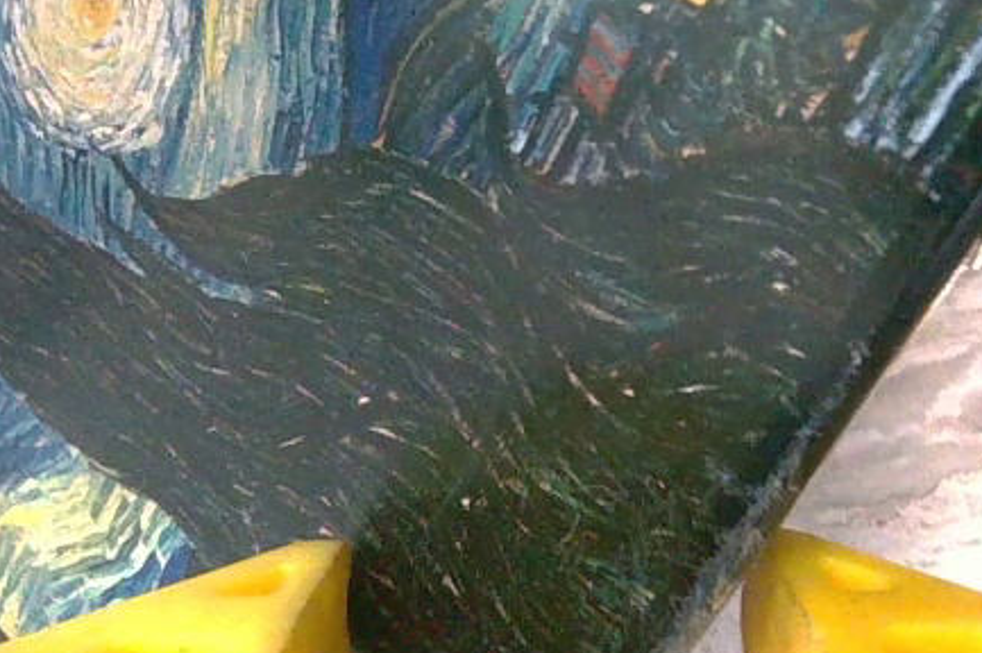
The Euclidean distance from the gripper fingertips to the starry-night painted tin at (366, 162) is 0.048 m.
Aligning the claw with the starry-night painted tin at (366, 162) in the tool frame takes 0.017 m left and 0.043 m up.
